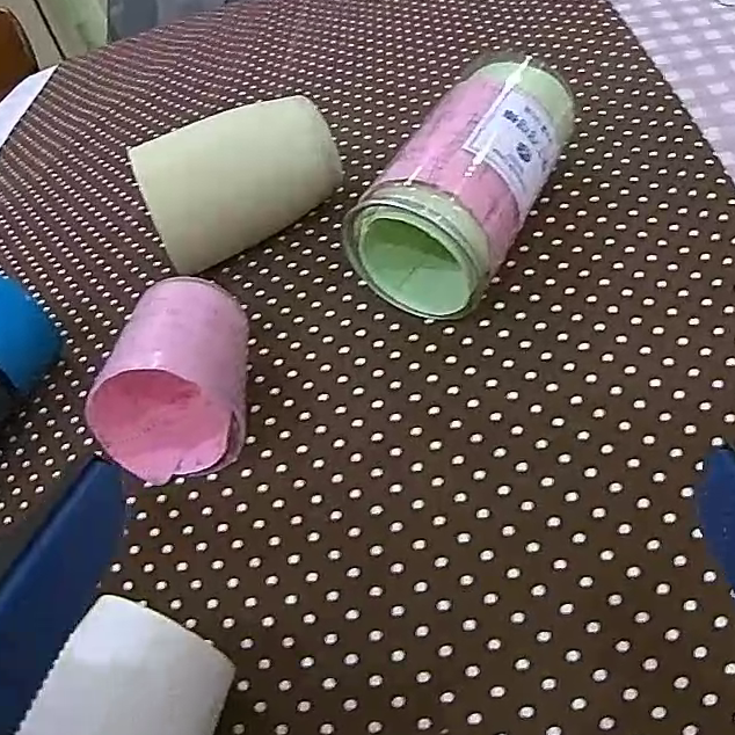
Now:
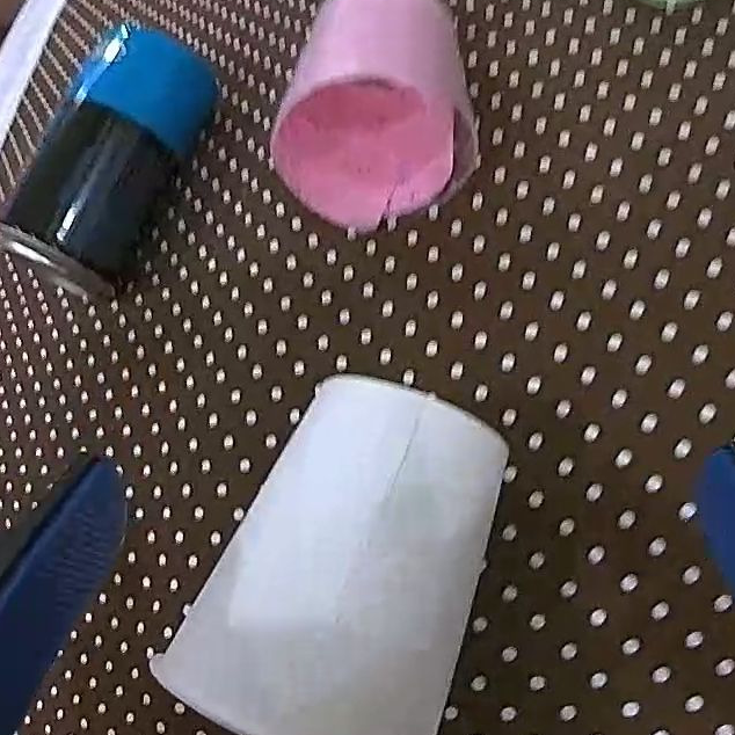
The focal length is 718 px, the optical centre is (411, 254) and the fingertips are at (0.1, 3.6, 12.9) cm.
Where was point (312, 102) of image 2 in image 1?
[123, 379]
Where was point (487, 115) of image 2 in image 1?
[264, 402]
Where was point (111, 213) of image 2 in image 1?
out of view
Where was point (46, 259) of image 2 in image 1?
out of view
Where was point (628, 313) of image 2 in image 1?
[346, 574]
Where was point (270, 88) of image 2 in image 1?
[104, 345]
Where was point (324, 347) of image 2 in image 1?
[116, 571]
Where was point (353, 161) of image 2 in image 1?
[153, 427]
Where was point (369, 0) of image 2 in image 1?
[177, 302]
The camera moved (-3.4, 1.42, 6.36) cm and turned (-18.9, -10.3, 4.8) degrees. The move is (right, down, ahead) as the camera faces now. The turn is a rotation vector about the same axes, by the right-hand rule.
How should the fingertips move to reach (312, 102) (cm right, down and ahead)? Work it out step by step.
In image 1: (123, 379)
Lens distortion: too large to triangulate
Estimated depth: about 22.0 cm
Right of the camera: about -3.1 cm
Down from the camera: about -4.8 cm
From the fingertips = (right, down, depth) - fingertips = (-3.1, -4.8, 22.0) - (0.1, 3.6, 12.9) = (-3.2, -8.4, 9.1) cm
If I closed now, would that point be between the fingertips? no
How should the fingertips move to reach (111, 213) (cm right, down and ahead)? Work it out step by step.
In image 1: out of view, so can't triangulate
Estimated depth: about 27.6 cm
Right of the camera: about -12.3 cm
Down from the camera: about -1.7 cm
From the fingertips = (right, down, depth) - fingertips = (-12.3, -1.7, 27.6) - (0.1, 3.6, 12.9) = (-12.4, -5.3, 14.7) cm
If I closed now, would that point be between the fingertips? no
